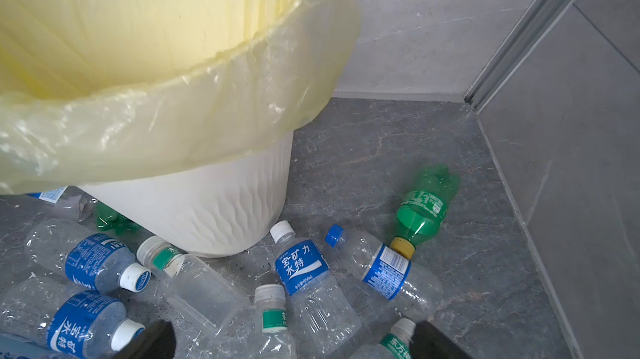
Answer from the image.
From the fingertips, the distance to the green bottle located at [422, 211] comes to 12.6 in.
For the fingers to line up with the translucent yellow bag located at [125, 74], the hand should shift 8.3 in to the left.
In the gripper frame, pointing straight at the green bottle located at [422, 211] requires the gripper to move down.
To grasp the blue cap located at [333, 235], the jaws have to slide right.
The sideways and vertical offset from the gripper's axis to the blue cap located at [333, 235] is 2.5 in to the right and 5.0 in down.
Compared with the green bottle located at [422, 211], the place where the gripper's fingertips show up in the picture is lower.
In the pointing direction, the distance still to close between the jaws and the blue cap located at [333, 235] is 9.0 in.
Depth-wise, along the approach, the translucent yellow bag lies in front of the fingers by 11.3 in.
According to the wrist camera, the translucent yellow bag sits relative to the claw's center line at 2.7 in up.
